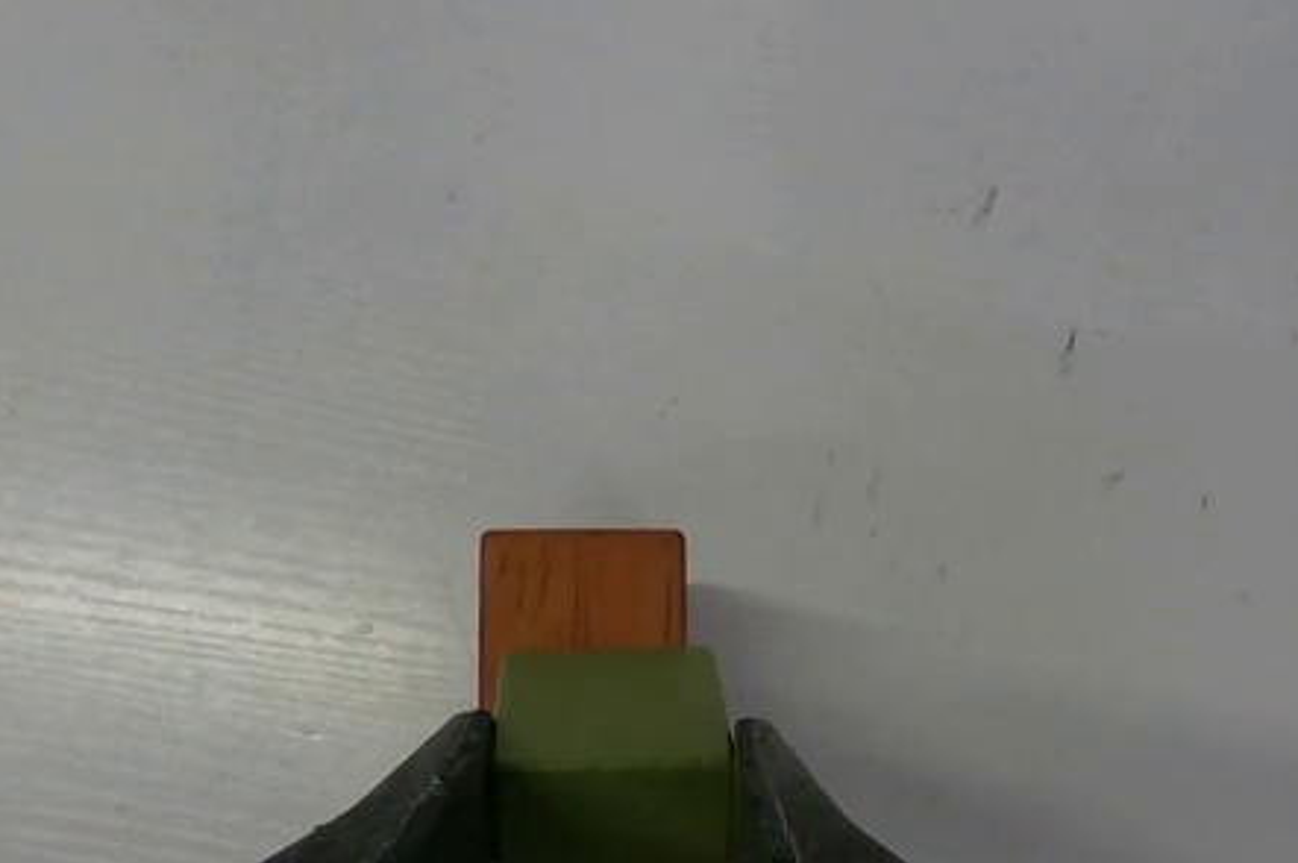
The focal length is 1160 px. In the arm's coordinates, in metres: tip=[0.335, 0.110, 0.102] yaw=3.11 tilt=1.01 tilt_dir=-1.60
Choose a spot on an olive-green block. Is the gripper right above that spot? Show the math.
Olive-green block: pixel (615, 791)
Where the gripper would land: (612, 747)
Offset right in the image ≈ 0.001 m
Offset up in the image ≈ -0.005 m
Image right, in the arm's axes = (cos(yaw), sin(yaw)) = (cos(3.11), sin(3.11)) = (-1.000, 0.032)
Image up, in the arm's axes = (-sin(yaw), cos(yaw)) = (-0.032, -1.000)
Move = offset right * image right + offset up * image up = 0.001 * (-1.000, 0.032) + (-0.005) * (-0.032, -1.000) = (-0.001, 0.005) m
Target = tip + move = (0.335, 0.110) + (-0.001, 0.005) = (0.334, 0.115) m
Distance to move = sqrt((-0.001)^2 + 0.005^2) = 0.005 m
Lined up (within 0.02 m)? 0.005 < 0.02, so yes
